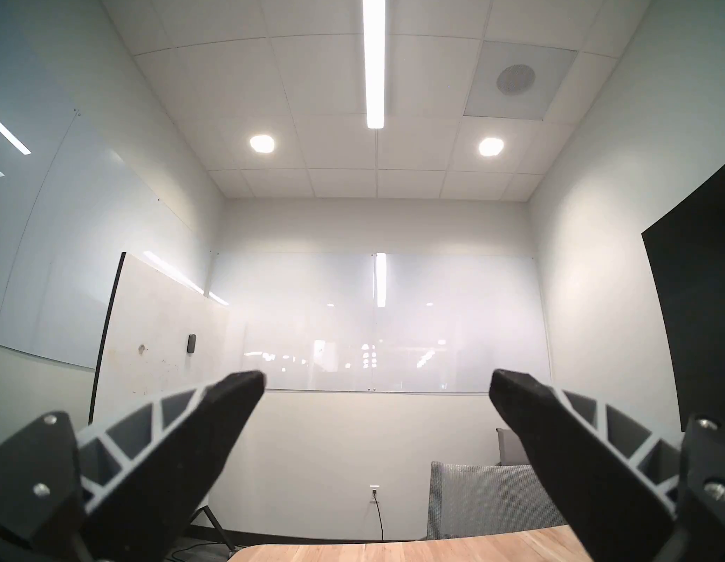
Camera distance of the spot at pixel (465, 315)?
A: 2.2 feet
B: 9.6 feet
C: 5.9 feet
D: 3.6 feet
B
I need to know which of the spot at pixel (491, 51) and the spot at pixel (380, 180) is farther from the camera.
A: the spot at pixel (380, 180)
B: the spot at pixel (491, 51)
A
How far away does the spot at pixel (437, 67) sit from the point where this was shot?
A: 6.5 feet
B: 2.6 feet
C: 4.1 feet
A
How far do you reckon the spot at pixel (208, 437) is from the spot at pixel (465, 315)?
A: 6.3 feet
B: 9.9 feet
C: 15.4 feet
B
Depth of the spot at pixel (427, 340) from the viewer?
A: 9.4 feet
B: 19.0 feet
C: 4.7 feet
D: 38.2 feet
A
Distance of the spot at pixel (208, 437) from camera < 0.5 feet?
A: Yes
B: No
A
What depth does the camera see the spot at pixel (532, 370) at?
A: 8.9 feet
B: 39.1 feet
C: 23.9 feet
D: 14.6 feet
A
